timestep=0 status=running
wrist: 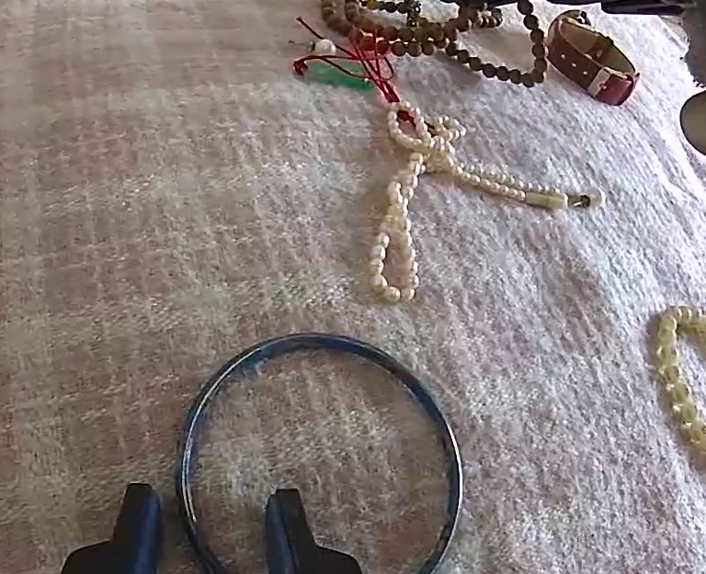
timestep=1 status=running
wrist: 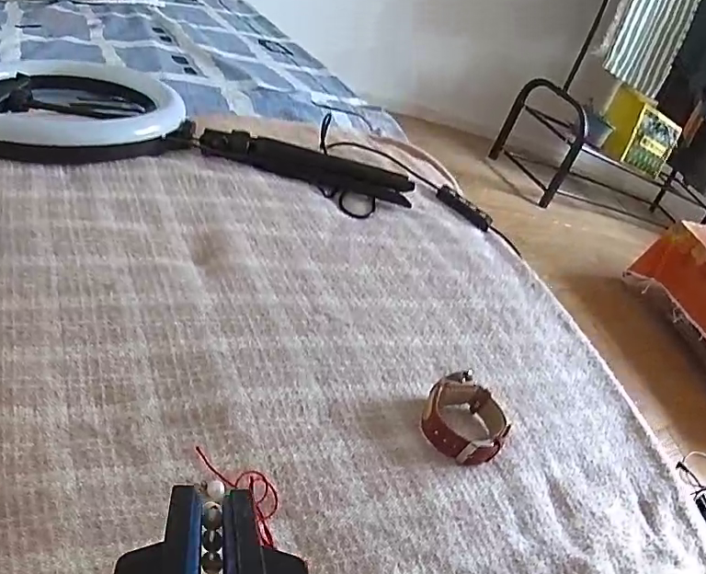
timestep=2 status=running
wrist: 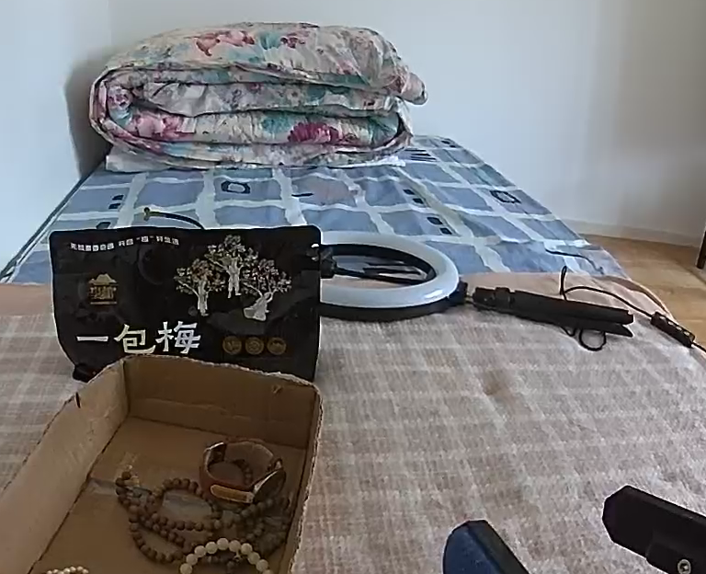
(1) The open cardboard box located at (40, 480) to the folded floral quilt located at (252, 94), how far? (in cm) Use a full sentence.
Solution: The estimated distance from the folded floral quilt located at (252, 94) to the open cardboard box located at (40, 480) is 103.7 centimetres.
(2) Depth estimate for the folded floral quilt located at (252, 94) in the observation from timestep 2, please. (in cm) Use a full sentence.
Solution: The estimated depth of the folded floral quilt located at (252, 94) in the observation from timestep 2 from the camera is 118.7 centimetres.
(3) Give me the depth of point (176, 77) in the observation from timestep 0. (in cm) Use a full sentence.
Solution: The camera is separated from point (176, 77) in the observation from timestep 0 by 18.2 centimetres.
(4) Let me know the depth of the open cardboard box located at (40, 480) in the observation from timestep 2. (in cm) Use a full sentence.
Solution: In camera coordinates, the open cardboard box located at (40, 480) in the observation from timestep 2 has a depth of 30.8 centimetres.
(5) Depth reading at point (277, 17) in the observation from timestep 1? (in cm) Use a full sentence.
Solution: Seen from the camera, point (277, 17) in the observation from timestep 1 lies at a depth of 161.7 centimetres.
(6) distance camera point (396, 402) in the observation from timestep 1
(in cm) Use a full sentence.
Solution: Looking through the camera, point (396, 402) in the observation from timestep 1 is about 35.1 centimetres away.
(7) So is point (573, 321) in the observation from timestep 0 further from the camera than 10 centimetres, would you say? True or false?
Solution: True.
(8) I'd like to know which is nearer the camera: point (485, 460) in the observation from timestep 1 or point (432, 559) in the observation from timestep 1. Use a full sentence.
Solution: When point (485, 460) in the observation from timestep 1 and point (432, 559) in the observation from timestep 1 are compared by distance to the camera, the closer is point (432, 559) in the observation from timestep 1.
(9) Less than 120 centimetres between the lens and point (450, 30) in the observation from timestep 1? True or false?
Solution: False.
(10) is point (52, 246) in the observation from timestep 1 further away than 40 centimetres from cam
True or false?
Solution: False.
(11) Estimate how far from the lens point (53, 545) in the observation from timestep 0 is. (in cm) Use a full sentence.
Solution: Point (53, 545) in the observation from timestep 0 appears at a camera distance of 9.8 centimetres.
